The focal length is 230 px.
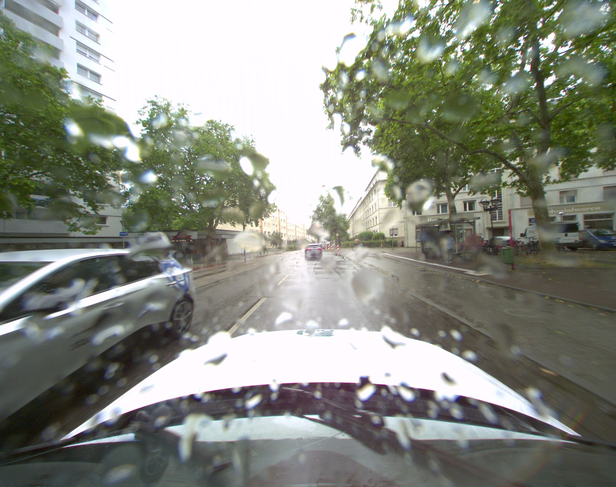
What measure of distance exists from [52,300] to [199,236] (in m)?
34.1

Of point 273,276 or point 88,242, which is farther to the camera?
point 88,242

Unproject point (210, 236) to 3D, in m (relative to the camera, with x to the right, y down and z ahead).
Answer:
(-13.79, -0.69, 31.37)

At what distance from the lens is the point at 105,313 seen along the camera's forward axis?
8.19 ft

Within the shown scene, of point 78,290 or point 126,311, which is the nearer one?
point 78,290

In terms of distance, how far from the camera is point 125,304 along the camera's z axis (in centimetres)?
274

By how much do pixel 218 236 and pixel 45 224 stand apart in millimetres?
18239

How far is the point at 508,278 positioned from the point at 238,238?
4022cm

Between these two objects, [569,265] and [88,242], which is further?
[88,242]

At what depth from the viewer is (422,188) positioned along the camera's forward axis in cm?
2481

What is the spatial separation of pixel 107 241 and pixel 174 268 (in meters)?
35.8

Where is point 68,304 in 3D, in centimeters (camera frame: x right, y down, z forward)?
(-253, 64, 239)

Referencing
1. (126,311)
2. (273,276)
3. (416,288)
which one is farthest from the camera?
(273,276)

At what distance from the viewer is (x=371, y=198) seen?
5610 centimetres

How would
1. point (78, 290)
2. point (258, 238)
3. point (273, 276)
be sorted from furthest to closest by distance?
point (258, 238) > point (273, 276) > point (78, 290)

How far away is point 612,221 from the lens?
27.6 m

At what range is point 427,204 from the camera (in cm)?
3592

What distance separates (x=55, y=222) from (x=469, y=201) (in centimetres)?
5364

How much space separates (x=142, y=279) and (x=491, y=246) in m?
19.9

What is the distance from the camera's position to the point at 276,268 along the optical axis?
14887 mm

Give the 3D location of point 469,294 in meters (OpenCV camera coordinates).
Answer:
(4.44, 1.44, 6.49)

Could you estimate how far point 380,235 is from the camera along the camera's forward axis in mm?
41943

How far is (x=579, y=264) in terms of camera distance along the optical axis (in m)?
9.43
